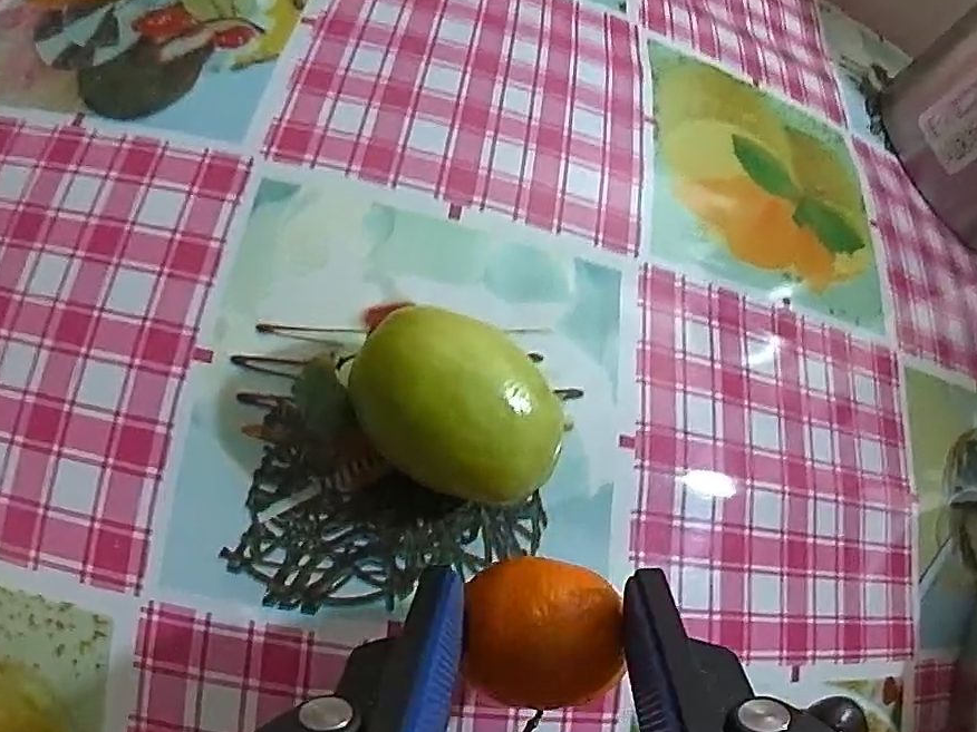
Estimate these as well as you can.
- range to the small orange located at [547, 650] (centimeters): 11.3
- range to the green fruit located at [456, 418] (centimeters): 14.5
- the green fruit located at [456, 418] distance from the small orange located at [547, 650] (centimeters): 5.4
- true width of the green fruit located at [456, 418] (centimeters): 5.2
